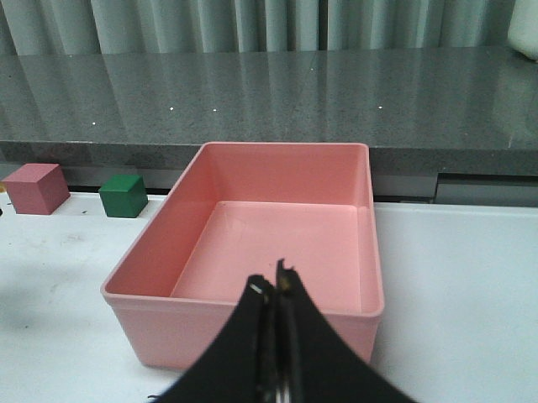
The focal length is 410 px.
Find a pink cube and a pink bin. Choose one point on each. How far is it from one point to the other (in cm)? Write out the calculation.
Pink cube: pixel (36, 186), depth ≈ 63.6 cm
Pink bin: pixel (250, 205), depth ≈ 64.5 cm
Difference in the image plane ≈ 32.7 cm
Depth difference = 64.5 - 63.6 = 0.9 cm
Total distance = √(difference in the image plane² + depth difference²) = √(32.7² + 0.9²) = 32.7 cm
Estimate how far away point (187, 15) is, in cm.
120.8
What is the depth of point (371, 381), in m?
0.066
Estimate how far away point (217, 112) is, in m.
0.765
